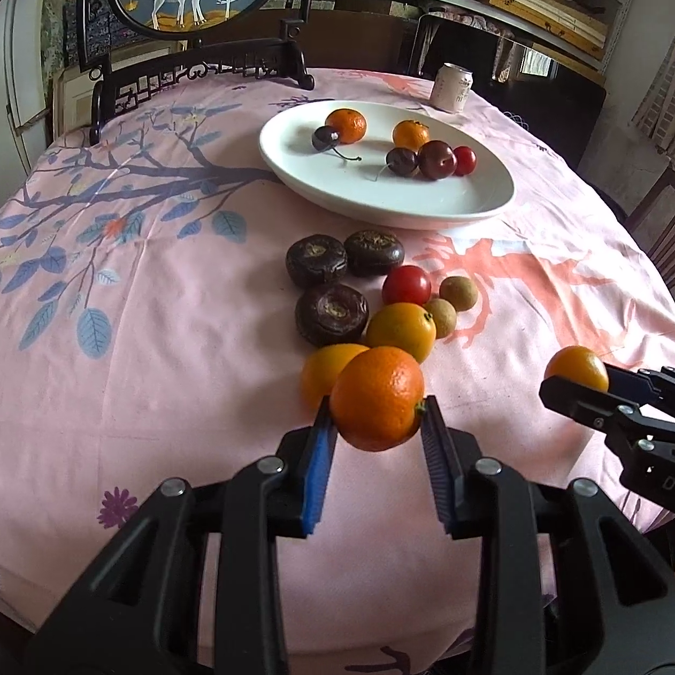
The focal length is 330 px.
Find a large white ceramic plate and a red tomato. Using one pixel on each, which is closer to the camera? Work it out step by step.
Large white ceramic plate: at (311, 167), depth ≈ 28.1 cm
Red tomato: at (408, 283), depth ≈ 19.6 cm
Comparison: 19.6 < 28.1
Closer: red tomato
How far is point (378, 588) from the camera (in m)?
0.110
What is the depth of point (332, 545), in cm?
12.0
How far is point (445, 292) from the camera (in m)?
0.211
